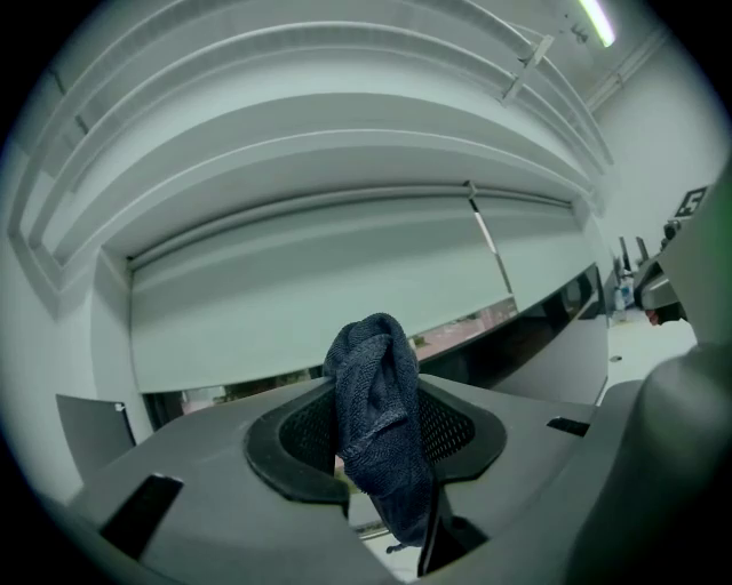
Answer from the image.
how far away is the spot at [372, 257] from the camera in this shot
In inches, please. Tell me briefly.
Roughly 24.3 in.
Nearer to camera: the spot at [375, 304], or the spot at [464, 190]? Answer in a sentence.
The spot at [375, 304] is closer to the camera.
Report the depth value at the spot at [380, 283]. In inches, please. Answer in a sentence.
It's roughly 23.6 in from the lens.
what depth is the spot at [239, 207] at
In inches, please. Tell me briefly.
21.1 in.
